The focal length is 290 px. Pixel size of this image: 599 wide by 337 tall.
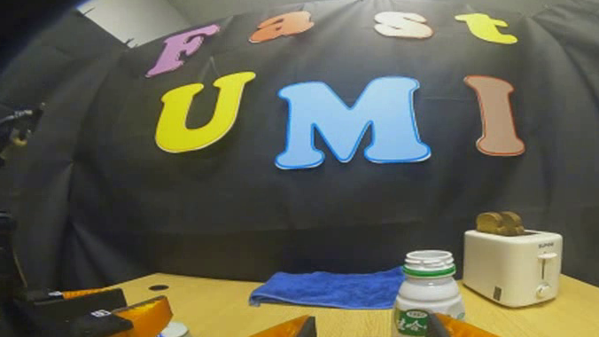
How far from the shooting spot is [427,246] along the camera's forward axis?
573 millimetres

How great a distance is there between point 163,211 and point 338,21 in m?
0.776

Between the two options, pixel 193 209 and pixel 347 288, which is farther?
pixel 193 209

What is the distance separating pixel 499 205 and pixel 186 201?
0.789 metres

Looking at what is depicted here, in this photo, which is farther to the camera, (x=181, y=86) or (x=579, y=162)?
(x=181, y=86)

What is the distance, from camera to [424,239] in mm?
577

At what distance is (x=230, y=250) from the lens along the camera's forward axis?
0.693m

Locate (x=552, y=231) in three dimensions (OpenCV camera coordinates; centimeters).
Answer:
(60.8, 13.6, 49.7)

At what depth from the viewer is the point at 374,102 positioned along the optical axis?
0.670 metres

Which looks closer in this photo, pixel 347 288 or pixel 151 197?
pixel 347 288

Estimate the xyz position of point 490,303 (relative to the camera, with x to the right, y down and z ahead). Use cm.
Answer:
(32.3, 24.9, 36.6)

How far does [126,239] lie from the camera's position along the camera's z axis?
80.1cm

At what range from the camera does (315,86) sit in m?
0.716

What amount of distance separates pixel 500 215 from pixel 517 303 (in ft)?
0.588

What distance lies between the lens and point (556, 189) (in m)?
0.515

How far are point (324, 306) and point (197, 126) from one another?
0.619m

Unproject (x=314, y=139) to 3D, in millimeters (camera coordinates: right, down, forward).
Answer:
(33, -78, 684)

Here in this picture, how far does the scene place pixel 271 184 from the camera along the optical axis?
686 mm

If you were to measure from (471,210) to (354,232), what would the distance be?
0.900 ft

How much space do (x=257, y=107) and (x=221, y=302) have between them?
0.527 meters

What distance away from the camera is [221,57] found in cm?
82.7
